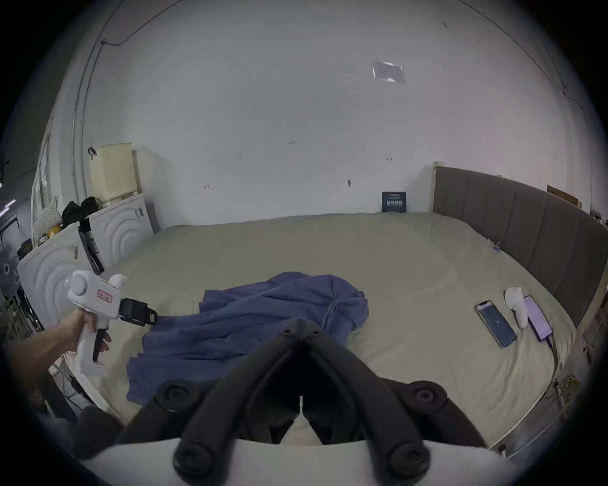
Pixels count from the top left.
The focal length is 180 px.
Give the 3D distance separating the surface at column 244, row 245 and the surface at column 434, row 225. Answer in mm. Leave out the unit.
907
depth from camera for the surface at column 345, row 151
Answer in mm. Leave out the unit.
987
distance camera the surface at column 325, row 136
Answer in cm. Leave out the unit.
95.7
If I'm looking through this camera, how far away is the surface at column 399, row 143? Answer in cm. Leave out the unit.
93.0
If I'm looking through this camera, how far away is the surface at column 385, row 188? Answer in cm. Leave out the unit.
105.8
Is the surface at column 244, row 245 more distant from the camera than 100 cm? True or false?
false
